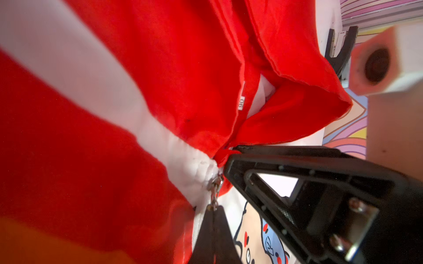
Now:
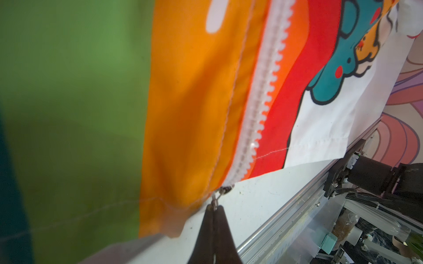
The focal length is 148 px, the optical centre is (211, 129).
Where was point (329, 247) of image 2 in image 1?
out of view
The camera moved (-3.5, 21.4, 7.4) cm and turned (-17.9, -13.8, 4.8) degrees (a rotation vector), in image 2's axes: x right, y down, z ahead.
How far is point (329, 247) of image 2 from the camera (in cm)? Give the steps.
Same point in image 1: out of view, so can't triangulate
Depth ≈ 57.6 cm
